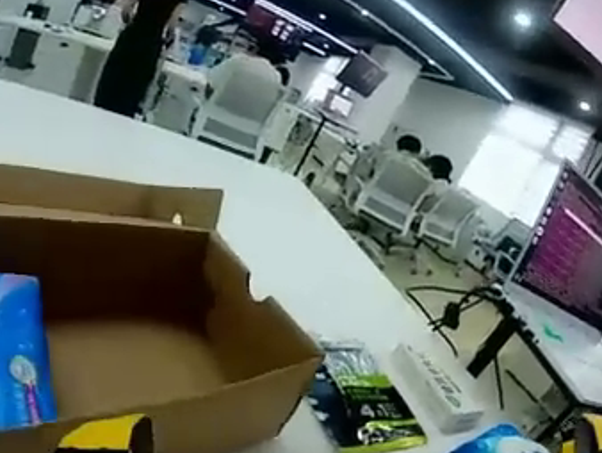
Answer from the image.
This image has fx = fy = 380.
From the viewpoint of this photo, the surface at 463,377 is 0.47 m away.
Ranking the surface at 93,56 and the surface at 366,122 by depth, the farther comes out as the surface at 366,122.
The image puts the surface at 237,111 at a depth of 2.31 m.
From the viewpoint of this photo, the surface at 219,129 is 2.32 m away.
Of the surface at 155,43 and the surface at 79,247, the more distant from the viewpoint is the surface at 155,43.
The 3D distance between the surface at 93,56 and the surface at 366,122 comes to 4.45 m.
